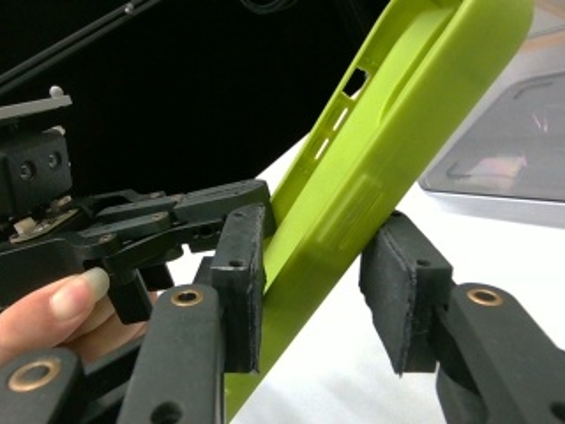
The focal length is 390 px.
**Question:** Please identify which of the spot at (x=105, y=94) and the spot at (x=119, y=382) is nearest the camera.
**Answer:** The spot at (x=119, y=382)

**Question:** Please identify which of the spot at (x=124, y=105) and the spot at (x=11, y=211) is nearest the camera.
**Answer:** The spot at (x=11, y=211)

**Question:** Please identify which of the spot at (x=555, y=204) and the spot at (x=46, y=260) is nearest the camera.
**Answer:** The spot at (x=46, y=260)

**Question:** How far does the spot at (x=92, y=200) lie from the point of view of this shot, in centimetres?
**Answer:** Roughly 21.4 cm

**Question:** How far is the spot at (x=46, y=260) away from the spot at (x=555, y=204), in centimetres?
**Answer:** Roughly 25.9 cm

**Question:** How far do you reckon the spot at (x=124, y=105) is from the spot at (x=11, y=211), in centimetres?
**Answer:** Roughly 108.3 cm

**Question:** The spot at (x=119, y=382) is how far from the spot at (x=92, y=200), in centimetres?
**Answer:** Roughly 17.1 cm

